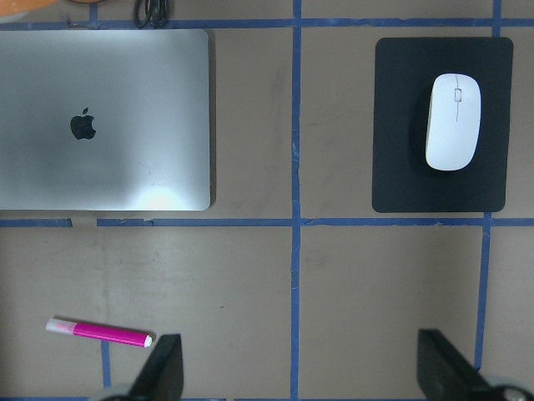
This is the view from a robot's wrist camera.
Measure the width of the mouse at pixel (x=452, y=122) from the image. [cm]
My estimate is 6.0 centimeters.
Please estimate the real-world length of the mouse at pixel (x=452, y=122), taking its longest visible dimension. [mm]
111 millimeters.
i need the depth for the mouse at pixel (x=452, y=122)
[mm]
I'd say 439 millimeters.
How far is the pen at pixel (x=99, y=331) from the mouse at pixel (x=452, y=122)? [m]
roughly 0.495 meters
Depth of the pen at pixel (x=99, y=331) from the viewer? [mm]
About 490 millimeters.
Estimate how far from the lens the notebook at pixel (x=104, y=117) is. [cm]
46.1 centimeters, roughly.
